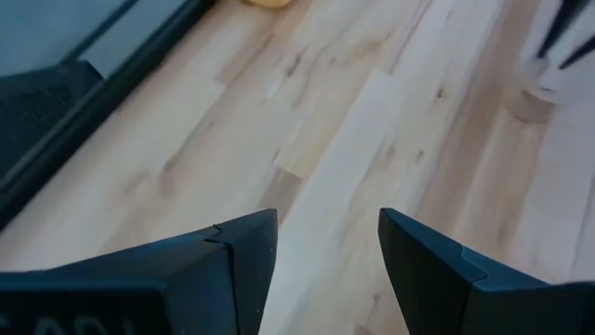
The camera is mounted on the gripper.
Distance between the point at (480, 305) and the point at (337, 221) please
[centimeters] A rough figure will do.
21
The point at (271, 31) is less than 60 cm from camera, true? True or false?
true
distance from camera to the point at (575, 52)? [centimeters] A rough figure will do.
27
